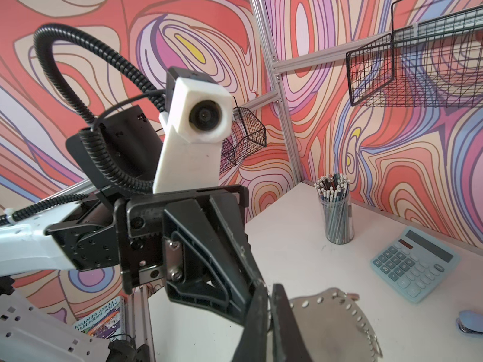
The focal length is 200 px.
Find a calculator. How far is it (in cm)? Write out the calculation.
Location: (417, 260)
Opposite edges: (391, 286), (437, 239)
Apparent size = sqrt((437 - 391)^2 + (286 - 239)^2) = 66 px
Real size ≈ 15.7 cm
Depth = focal length * real size / apparent size = 200 * 15.7 / 66 = 47.6 cm
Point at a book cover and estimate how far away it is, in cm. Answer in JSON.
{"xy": [103, 323], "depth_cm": 58.6}
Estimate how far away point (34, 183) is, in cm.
49.2
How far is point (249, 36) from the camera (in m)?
0.693
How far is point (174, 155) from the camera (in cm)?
15.2
